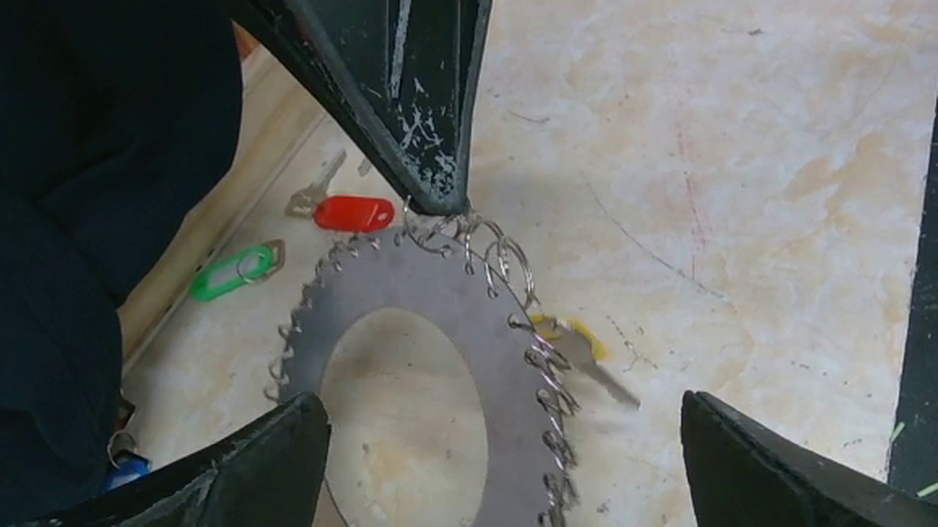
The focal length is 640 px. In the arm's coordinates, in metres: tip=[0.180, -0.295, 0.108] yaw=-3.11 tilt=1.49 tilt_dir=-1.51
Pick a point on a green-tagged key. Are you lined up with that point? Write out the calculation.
Green-tagged key: pixel (256, 262)
Where the gripper would land if it went straight down: (538, 457)
Error right in the picture ≈ -0.166 m
Error up in the picture ≈ 0.152 m
Picture right, in the arm's axes = (cos(yaw), sin(yaw)) = (cos(-3.11), sin(-3.11)) = (-1.000, -0.032)
Picture up, in the arm's axes = (-sin(yaw), cos(yaw)) = (0.032, -1.000)
Move = error right × picture right + error up × picture up = -0.166 × (-1.000, -0.032) + 0.152 × (0.032, -1.000) = (0.171, -0.147) m
Goal = tip + move = (0.180, -0.295) + (0.171, -0.147) = (0.351, -0.442) m
Length of the move = √(0.171² + (-0.147)²) = 0.225 m
Lined up (within 0.02 m)? 0.225 ≥ 0.02, so no
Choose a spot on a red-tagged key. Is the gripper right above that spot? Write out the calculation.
Red-tagged key: pixel (342, 212)
Where the gripper would land if it went straight down: (538, 457)
Error right in the picture ≈ -0.119 m
Error up in the picture ≈ 0.177 m
Picture right, in the arm's axes = (cos(yaw), sin(yaw)) = (cos(-3.11), sin(-3.11)) = (-1.000, -0.032)
Picture up, in the arm's axes = (-sin(yaw), cos(yaw)) = (0.032, -1.000)
Move = error right × picture right + error up × picture up = -0.119 × (-1.000, -0.032) + 0.177 × (0.032, -1.000) = (0.125, -0.173) m
Goal = tip + move = (0.180, -0.295) + (0.125, -0.173) = (0.305, -0.468) m
Length of the move = √(0.125² + (-0.173)²) = 0.213 m
Lined up (within 0.02 m)? 0.213 ≥ 0.02, so no
